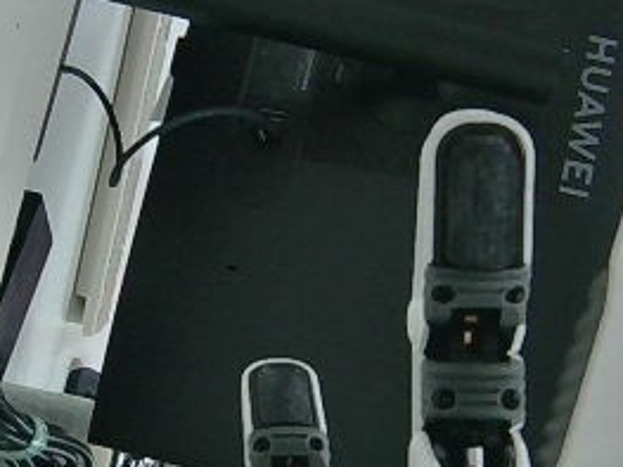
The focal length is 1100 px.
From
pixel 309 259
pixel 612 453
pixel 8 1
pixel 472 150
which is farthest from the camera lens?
pixel 309 259

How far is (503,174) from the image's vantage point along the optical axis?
20.2cm

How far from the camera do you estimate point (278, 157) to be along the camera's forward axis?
71.6 cm

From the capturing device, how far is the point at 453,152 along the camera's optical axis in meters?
0.20

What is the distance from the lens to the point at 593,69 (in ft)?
2.34

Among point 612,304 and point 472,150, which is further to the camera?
point 472,150

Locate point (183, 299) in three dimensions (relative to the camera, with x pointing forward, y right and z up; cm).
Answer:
(70.0, -8.2, -4.2)

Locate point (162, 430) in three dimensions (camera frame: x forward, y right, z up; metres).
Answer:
(0.684, -0.094, -0.124)

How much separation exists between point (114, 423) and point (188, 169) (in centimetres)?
17.2

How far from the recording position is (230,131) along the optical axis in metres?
0.72

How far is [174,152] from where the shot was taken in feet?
2.38

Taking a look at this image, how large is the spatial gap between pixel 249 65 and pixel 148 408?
0.771 ft

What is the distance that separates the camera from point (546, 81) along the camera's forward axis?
25.61 inches

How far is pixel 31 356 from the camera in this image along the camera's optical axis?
2.801 feet

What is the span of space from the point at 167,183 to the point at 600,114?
275 millimetres

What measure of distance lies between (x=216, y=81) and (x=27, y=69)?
0.818 feet

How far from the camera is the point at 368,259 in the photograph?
691 millimetres

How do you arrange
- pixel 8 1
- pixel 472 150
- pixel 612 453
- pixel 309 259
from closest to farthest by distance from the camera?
pixel 612 453 → pixel 472 150 → pixel 8 1 → pixel 309 259

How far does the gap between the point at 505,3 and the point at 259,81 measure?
0.17 m

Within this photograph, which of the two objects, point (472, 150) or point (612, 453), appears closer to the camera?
point (612, 453)

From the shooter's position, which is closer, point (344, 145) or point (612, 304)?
point (612, 304)

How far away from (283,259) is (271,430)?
466 millimetres

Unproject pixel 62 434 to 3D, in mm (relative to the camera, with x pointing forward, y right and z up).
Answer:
(663, -154, -124)
